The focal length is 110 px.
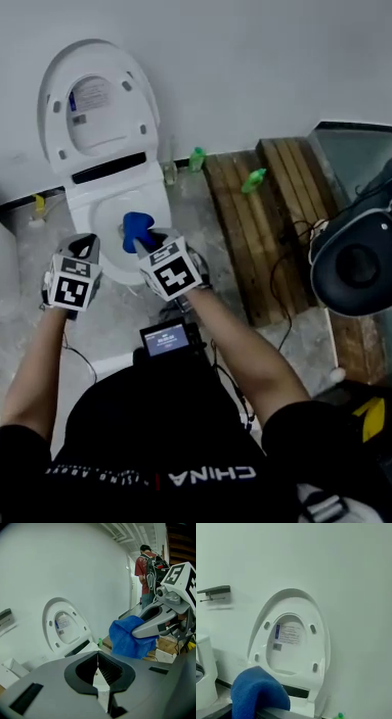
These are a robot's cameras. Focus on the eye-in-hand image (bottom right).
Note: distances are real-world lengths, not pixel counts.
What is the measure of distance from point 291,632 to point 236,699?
0.576m

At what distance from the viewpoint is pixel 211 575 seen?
2.534 feet

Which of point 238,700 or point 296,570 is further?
point 296,570

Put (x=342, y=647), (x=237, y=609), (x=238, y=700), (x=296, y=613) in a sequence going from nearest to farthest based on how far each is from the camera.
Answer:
(x=238, y=700), (x=296, y=613), (x=342, y=647), (x=237, y=609)

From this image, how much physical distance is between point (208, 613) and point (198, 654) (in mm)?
424

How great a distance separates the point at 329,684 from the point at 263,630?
587 mm

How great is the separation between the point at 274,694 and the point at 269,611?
0.573 metres

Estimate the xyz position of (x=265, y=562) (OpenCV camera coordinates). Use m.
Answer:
(-0.152, -0.372, 0.695)

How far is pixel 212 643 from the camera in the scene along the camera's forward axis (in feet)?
2.971

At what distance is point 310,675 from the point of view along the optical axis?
534 mm

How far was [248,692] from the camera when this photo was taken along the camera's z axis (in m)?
0.074

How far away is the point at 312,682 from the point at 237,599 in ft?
2.378

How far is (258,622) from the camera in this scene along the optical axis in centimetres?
60.7

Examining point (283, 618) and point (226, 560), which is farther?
point (226, 560)

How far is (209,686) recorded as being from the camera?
2.270 feet

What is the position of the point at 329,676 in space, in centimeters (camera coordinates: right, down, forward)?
(25.6, 34.8, 73.5)

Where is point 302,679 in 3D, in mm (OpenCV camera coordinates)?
(59, 284, 539)

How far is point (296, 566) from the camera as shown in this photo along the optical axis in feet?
2.204

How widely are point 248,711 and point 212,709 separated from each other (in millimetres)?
31

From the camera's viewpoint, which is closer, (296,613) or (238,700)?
(238,700)

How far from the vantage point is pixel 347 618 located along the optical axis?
668 millimetres

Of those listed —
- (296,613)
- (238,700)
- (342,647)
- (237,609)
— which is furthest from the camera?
(237,609)

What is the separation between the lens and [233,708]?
63 millimetres
